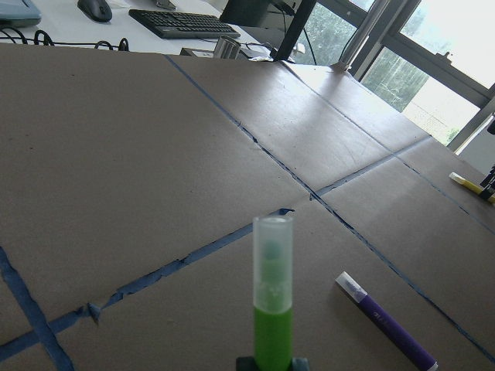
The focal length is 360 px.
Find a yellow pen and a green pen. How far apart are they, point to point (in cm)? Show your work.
Yellow pen: at (454, 177), depth ≈ 91.4 cm
Green pen: at (272, 231), depth ≈ 14.4 cm
Gap in the image plane ≈ 51.7 cm
Depth gap = 91.4 − 14.4 = 77.0 cm
Straight-line distance = √(gap in the image plane² + depth gap²) = √(51.7² + 77.0²) = 92.7 cm
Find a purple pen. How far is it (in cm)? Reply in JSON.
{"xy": [421, 359], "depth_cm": 37.5}
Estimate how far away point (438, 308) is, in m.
0.472
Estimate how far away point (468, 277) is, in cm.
57.0
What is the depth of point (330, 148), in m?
0.713
